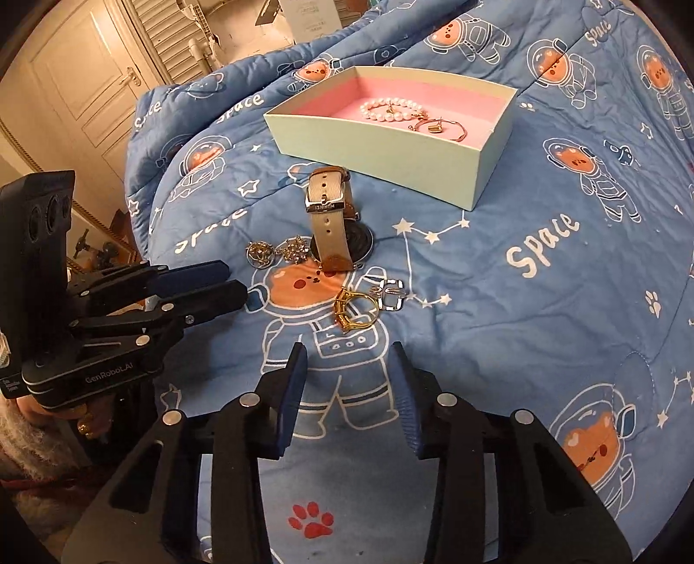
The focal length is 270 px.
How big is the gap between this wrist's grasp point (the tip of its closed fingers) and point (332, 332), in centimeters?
1.5

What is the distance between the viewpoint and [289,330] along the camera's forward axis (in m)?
0.142

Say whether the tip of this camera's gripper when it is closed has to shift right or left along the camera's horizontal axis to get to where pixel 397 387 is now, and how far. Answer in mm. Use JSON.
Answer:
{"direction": "right", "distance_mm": 19}

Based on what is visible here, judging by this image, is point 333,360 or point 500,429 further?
point 333,360

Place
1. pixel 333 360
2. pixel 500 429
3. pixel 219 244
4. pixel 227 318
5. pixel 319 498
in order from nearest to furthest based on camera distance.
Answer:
1. pixel 500 429
2. pixel 319 498
3. pixel 333 360
4. pixel 227 318
5. pixel 219 244

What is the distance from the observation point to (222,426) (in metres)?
0.062

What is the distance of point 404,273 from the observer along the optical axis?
148 millimetres

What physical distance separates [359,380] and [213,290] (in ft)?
0.301

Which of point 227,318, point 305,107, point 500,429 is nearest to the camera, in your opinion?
point 500,429

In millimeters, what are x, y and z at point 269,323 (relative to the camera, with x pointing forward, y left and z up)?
(146, 44, -25)

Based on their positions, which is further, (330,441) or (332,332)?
(332,332)

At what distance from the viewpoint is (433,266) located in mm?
146

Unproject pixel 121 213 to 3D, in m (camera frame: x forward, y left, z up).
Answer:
(1.726, 2.052, 0.607)

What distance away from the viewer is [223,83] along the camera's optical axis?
10.53 inches

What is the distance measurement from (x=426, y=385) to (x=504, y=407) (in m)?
0.052

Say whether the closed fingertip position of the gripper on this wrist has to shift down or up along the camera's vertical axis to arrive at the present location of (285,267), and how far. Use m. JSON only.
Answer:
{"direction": "up", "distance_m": 0.044}

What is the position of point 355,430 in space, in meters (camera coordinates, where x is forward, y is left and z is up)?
(0.106, -0.004, -0.067)

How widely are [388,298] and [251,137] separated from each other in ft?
0.871

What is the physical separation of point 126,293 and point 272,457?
14.1 cm

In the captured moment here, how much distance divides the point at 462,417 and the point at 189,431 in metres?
0.082

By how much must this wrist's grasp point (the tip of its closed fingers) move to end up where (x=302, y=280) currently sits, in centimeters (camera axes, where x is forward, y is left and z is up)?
(2.9, 2.7, 3.6)

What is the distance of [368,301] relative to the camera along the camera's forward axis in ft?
0.472

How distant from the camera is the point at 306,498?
0.088m

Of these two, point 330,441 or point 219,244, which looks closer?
point 330,441

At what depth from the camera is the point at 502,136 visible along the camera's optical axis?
16.1 cm

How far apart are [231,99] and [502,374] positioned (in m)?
0.428

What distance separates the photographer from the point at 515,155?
181 millimetres
